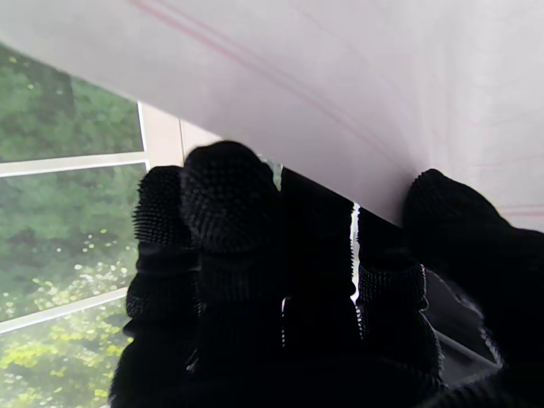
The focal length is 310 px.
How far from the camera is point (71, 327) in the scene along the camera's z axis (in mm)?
407

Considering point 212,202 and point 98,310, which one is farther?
point 98,310

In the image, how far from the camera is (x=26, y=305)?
1.216ft

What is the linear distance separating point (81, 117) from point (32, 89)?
0.045 m

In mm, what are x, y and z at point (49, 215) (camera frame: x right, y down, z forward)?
(-241, 12, 351)

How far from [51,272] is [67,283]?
23 mm

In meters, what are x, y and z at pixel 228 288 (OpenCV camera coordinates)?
(-0.010, 0.020, 0.073)

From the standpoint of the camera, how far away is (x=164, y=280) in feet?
0.340

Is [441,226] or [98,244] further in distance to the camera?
[98,244]

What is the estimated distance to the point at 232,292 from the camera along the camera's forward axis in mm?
73

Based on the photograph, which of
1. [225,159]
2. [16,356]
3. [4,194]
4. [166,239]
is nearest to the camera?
[225,159]

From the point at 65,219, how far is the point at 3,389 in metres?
0.233

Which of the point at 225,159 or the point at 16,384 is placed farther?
the point at 16,384

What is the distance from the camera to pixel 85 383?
447mm

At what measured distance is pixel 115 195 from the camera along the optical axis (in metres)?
0.384

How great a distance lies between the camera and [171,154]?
1.366ft

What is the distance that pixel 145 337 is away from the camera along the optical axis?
0.100m

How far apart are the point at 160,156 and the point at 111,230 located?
109mm

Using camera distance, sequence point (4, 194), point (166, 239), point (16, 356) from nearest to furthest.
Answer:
point (166, 239), point (4, 194), point (16, 356)

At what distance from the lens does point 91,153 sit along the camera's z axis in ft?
1.167

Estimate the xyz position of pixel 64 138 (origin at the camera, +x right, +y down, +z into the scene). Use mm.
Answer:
(-217, -69, 337)

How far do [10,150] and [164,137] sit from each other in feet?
0.495
